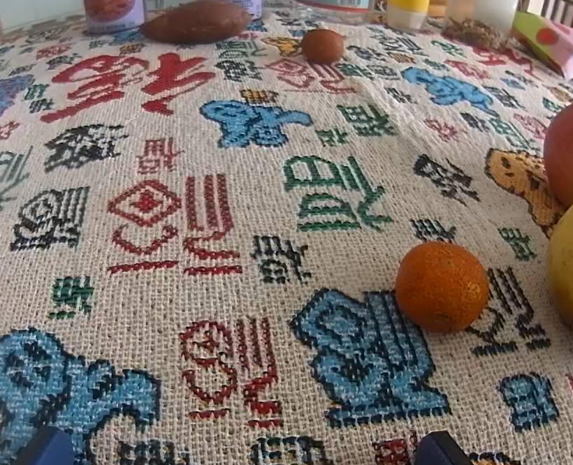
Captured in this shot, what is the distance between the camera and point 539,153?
0.252 m

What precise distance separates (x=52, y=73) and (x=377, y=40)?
282mm

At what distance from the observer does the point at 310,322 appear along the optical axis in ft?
0.448

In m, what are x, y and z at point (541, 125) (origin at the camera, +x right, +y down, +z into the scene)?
(0.198, -0.092, 0.289)

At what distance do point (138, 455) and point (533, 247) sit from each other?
182mm

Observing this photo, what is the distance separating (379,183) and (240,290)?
0.090 meters

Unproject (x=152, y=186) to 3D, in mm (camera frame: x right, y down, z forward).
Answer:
(-58, -21, 183)

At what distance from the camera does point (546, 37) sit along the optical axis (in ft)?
1.390

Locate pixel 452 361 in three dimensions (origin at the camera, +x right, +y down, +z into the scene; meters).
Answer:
(0.055, 0.040, 0.130)

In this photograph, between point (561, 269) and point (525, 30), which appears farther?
point (525, 30)

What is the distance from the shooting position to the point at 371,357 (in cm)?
12.9

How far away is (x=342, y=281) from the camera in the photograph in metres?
0.151

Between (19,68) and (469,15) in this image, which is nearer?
(19,68)

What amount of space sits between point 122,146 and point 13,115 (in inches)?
4.28

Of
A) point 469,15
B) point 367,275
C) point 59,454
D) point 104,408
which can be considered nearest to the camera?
point 59,454

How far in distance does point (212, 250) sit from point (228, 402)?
6.1cm

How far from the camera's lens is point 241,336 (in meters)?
0.131

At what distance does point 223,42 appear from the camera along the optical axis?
1.116 ft

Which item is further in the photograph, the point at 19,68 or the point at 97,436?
the point at 19,68

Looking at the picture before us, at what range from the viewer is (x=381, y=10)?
1.377ft

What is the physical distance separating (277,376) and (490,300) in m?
0.088

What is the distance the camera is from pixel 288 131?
22.6 cm

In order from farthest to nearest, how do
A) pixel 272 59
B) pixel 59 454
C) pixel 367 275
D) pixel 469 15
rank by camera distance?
pixel 469 15 → pixel 272 59 → pixel 367 275 → pixel 59 454
